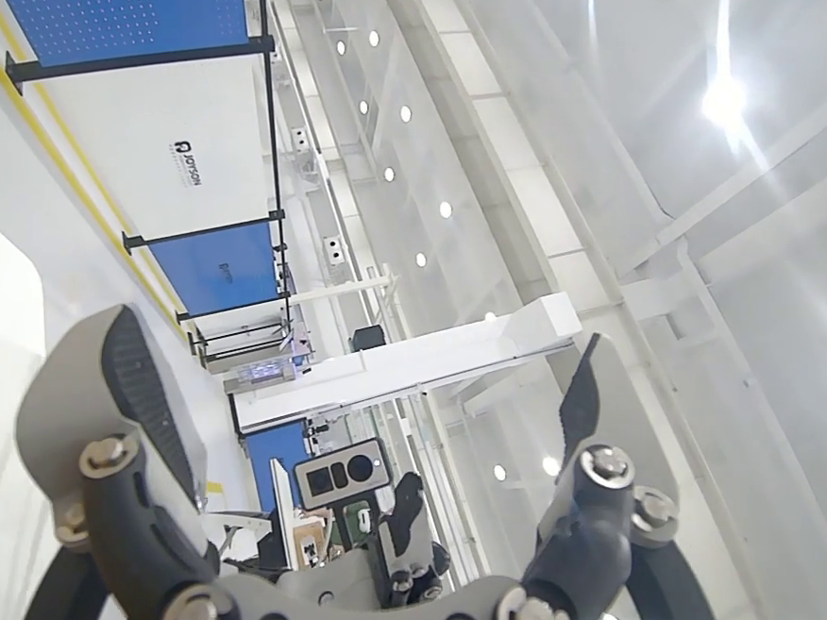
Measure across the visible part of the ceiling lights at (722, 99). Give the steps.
Physical span ≈ 67.1 cm
Opposite edges: (719, 127), (726, 75)
Span in the image = √((726 − 719)² + (127 − 75)²) = 52 px
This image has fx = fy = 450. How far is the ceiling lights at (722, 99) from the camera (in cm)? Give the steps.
Depth = focal length × physical span ÷ span in the image = 450 × 67.1 ÷ 52 = 580.7 cm
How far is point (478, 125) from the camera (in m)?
7.96
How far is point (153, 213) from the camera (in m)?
2.98
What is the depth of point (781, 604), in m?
5.83
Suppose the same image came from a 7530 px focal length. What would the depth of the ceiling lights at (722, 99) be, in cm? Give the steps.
Depth = focal length × physical span ÷ span in the image = 7530 × 67.1 ÷ 52 = 9716.6 cm
